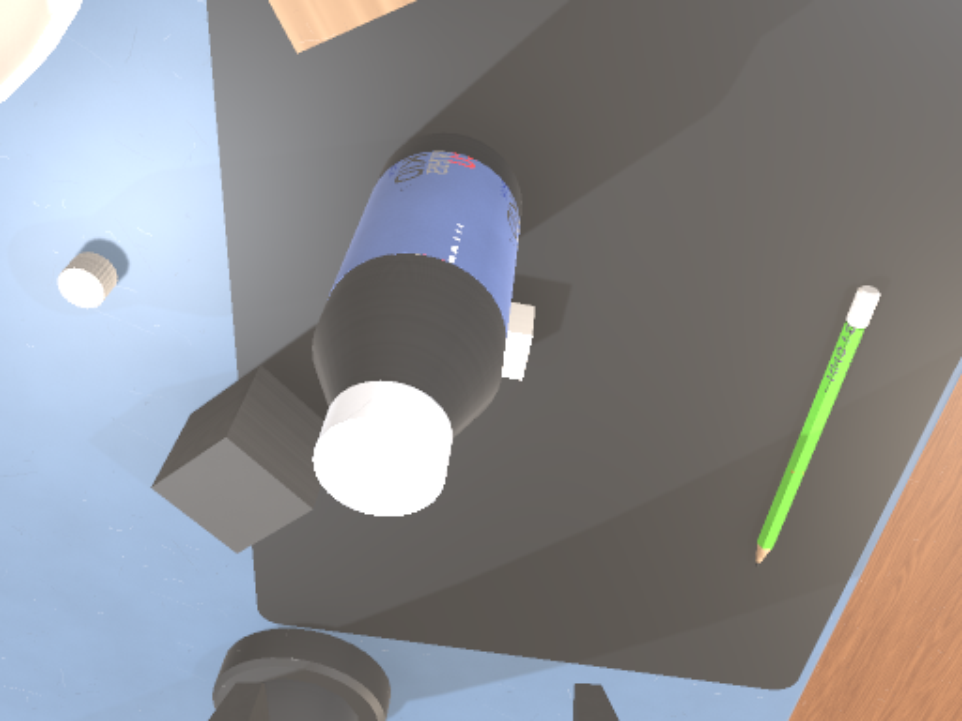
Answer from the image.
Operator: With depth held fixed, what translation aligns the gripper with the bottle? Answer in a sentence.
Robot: For the TCP to aim directly at the bottle, the required in-plane correction is 0.4 inches left and 0.0 inches up.
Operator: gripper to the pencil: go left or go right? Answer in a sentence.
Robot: Relative to the end effector, the pencil falls on the right.
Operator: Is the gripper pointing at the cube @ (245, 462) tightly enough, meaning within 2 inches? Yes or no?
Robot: no
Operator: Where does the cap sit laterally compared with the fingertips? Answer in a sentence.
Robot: The horizontal offset in the image from the tool tip to the cap is 5.5 inches left.
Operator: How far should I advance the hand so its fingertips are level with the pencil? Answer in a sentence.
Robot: For the fingertips to be even with the pencil, the arm must advance 9.0 inches.
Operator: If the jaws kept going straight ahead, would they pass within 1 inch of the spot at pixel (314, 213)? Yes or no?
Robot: no
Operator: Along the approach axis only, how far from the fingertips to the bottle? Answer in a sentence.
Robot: Depth-wise, along the approach, the bottle lies in front of the fingers by 4.8 inches.
